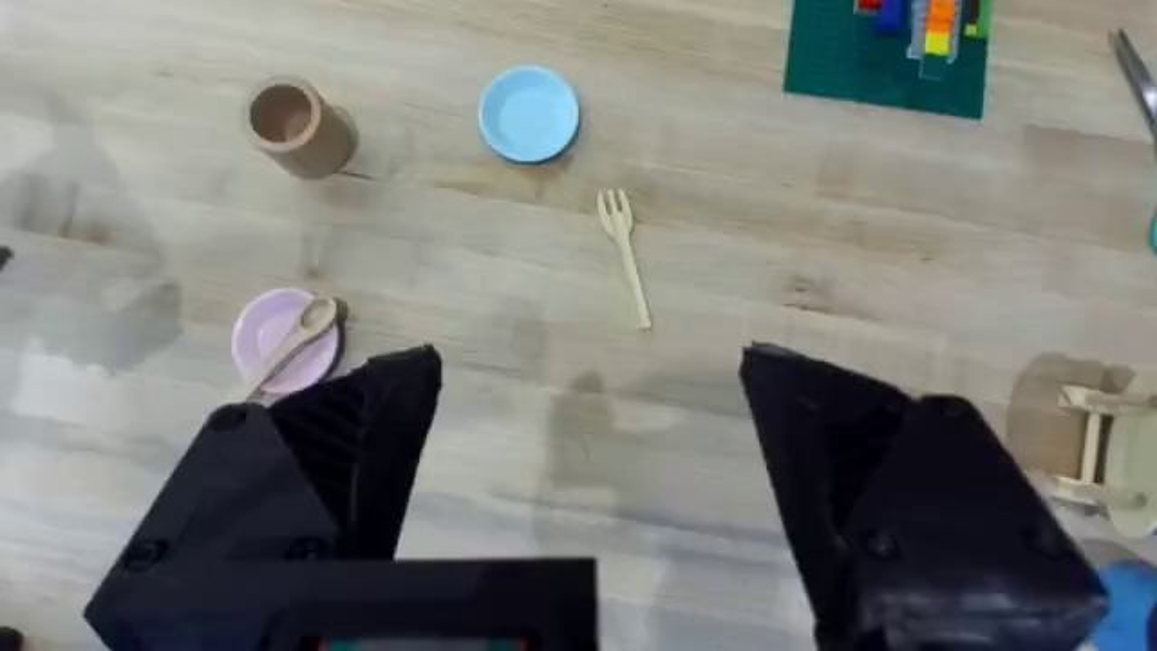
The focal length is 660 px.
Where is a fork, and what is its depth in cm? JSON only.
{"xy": [624, 255], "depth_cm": 51.3}
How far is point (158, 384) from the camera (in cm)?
50.3
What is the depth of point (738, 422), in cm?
50.1
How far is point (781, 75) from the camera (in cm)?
53.7
